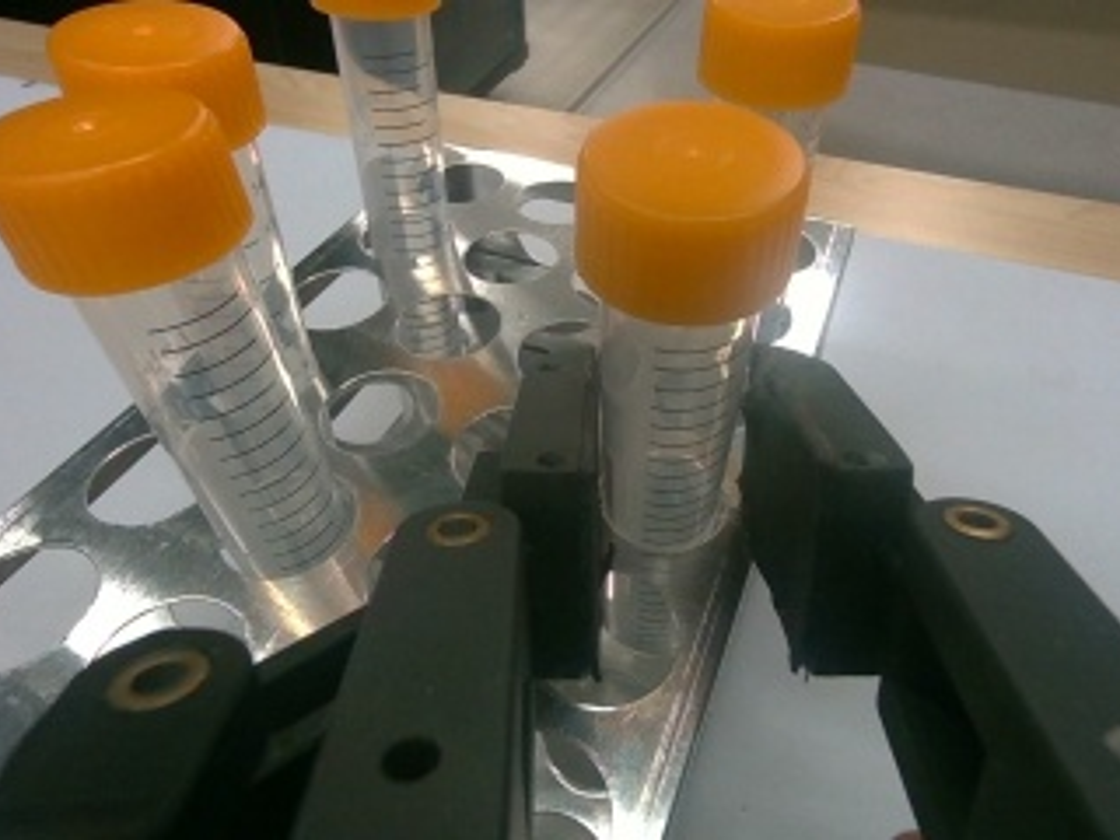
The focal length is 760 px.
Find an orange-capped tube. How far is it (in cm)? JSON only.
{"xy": [103, 180], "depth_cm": 6.2}
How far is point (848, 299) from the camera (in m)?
0.271
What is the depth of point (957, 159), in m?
1.795
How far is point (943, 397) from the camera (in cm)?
23.7
